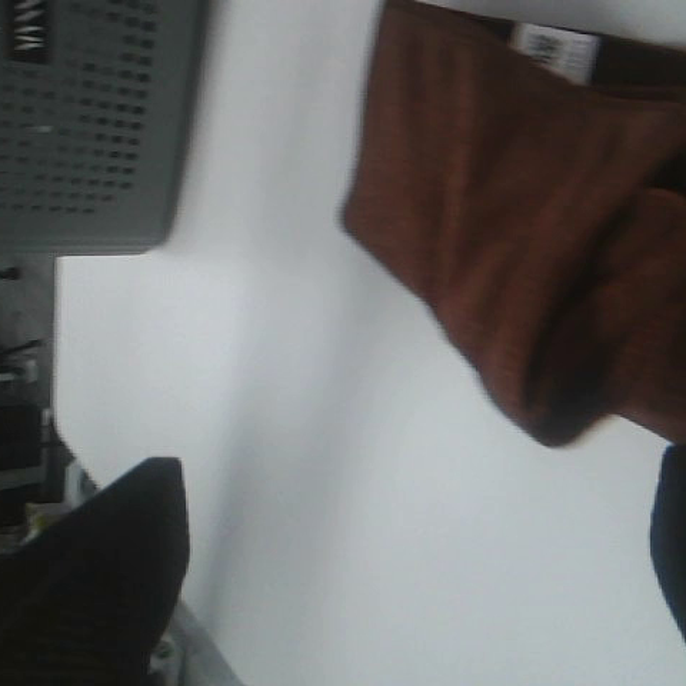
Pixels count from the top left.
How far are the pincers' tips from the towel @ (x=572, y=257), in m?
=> 0.091 m
